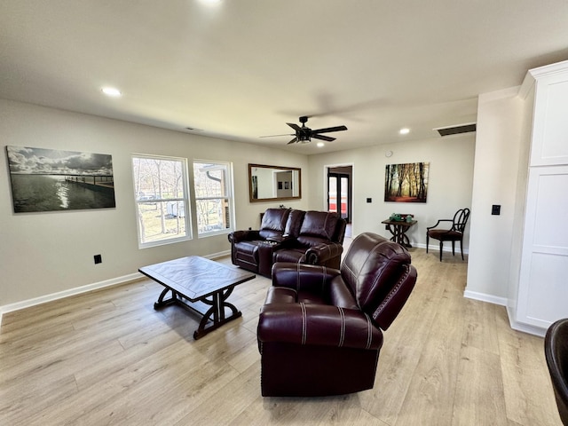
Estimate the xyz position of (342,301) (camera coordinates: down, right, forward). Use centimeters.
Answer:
(64, 42, 172)

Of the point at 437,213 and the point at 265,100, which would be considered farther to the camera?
the point at 437,213

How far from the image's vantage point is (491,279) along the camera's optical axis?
278cm

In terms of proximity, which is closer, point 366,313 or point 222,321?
point 366,313

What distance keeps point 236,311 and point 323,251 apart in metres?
1.27

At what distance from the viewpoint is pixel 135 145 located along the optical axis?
11.7ft

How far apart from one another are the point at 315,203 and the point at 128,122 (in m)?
4.94

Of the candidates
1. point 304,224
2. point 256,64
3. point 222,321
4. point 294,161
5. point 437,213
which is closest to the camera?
point 256,64

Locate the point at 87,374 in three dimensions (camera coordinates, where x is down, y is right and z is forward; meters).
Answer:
(1.22, -1.48, 1.78)

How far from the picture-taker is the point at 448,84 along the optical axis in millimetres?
2400

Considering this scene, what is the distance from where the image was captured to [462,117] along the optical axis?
3.46 meters

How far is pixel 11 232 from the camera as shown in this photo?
106 inches

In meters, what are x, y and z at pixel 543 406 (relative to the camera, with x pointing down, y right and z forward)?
(1.20, 1.61, 1.47)

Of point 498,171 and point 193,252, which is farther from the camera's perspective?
point 193,252

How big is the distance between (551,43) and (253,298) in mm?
3513

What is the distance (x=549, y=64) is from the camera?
2020 millimetres

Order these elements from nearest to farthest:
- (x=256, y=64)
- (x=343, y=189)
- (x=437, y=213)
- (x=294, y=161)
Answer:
1. (x=256, y=64)
2. (x=437, y=213)
3. (x=294, y=161)
4. (x=343, y=189)

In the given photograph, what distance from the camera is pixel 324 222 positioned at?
3.68m

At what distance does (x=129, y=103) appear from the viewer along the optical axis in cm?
275

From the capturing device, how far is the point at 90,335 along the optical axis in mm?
2252

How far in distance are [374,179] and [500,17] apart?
4430 mm

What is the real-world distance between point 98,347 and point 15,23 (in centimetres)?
242

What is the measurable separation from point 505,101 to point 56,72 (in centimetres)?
436
